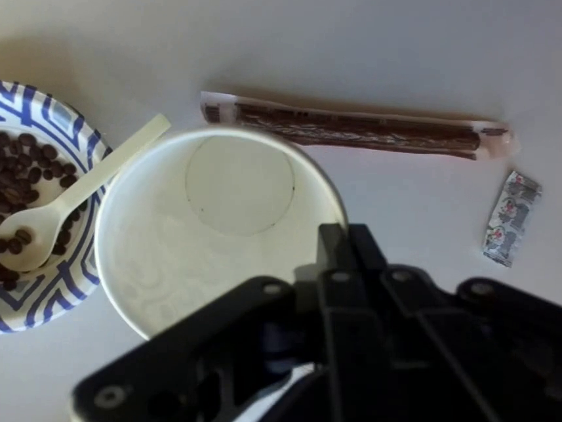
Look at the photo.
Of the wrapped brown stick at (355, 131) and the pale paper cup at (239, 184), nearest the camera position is the pale paper cup.
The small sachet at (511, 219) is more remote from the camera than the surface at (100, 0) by 98 mm.
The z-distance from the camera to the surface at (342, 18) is 357 mm.
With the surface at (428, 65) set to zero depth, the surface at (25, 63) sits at -77 mm.
